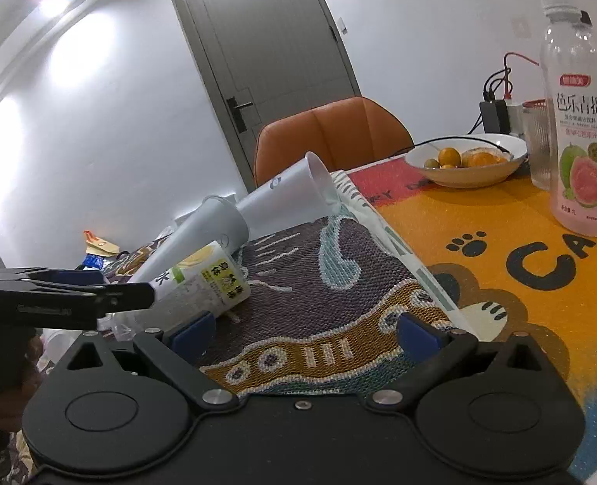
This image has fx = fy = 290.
**Along the viewing direction, how far away is pixel x=141, y=128?
a) 5.0 feet
b) 7.5 feet**
a)

**Based on this photo, what's the distance between pixel x=528, y=224 and pixel x=97, y=144?
a) 3.5 feet
b) 4.9 feet
c) 7.0 feet**
c)

**Guess how far pixel x=528, y=224 is from the lens.
a) 0.7 feet
b) 0.5 feet**
a)

**distance from camera to pixel x=146, y=271?
a) 0.9 feet
b) 1.3 feet**
a)

**closest to cam between pixel x=97, y=144 and pixel x=151, y=248?
a) pixel x=97, y=144
b) pixel x=151, y=248**
b)

**What depth would a depth sensor at the camera report for pixel x=135, y=147?
a) 1.8 feet
b) 5.1 feet
c) 3.0 feet**
b)

